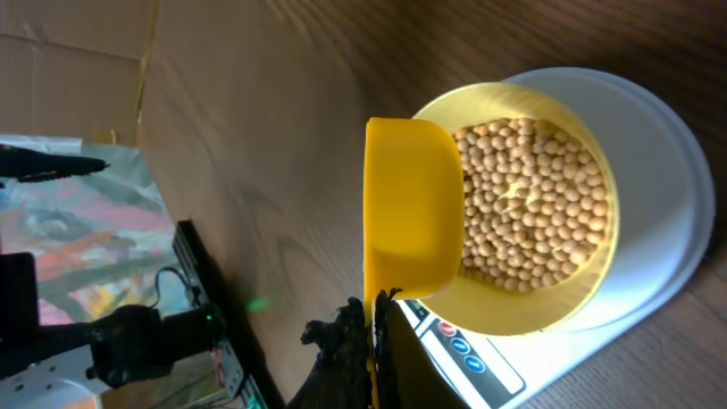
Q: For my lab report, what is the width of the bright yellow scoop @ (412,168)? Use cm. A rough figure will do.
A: Around 3 cm across.
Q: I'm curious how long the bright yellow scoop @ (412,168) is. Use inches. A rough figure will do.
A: My estimate is 2 in.
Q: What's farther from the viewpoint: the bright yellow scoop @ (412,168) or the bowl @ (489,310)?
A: The bowl is deeper.
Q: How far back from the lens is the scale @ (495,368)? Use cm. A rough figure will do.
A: 24 cm or so.
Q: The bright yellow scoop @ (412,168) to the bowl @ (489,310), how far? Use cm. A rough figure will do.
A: Estimated: 11 cm.
